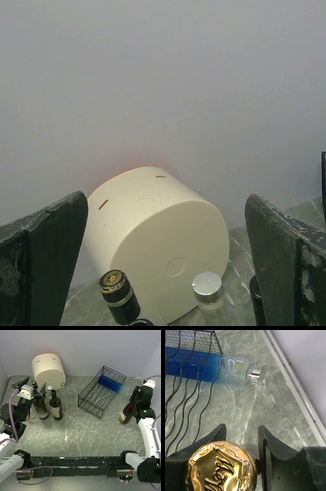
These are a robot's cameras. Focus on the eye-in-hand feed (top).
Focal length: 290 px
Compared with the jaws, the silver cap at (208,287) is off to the right.
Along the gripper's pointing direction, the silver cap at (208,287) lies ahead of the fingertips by 1.6 centimetres.
